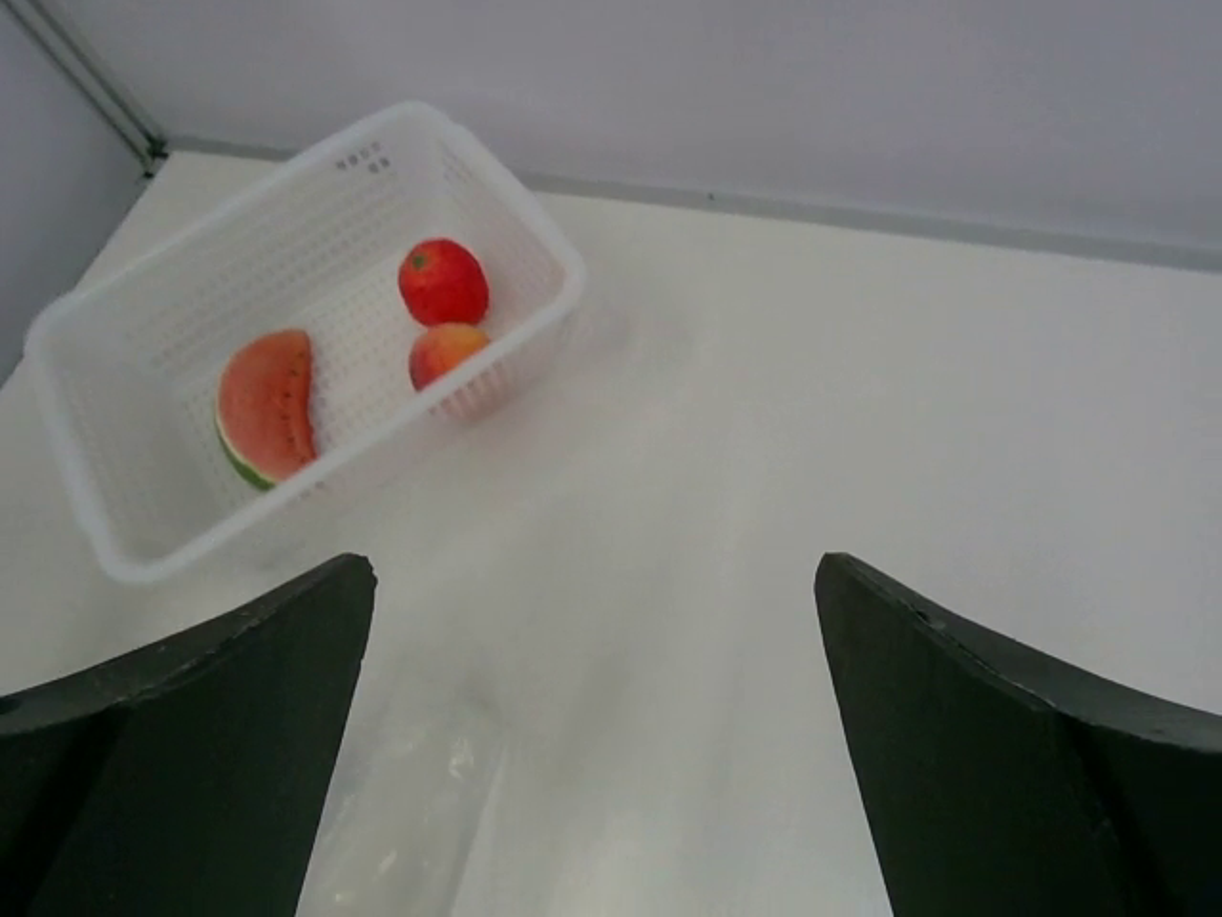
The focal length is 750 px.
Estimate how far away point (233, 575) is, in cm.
53.4
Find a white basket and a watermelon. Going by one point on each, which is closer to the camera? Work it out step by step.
White basket: at (302, 253), depth ≈ 60.6 cm
Watermelon: at (264, 428), depth ≈ 54.2 cm
Compare the depths: 54.2 < 60.6
Closer to the camera: watermelon
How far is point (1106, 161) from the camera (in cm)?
49.4
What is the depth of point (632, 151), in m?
0.613
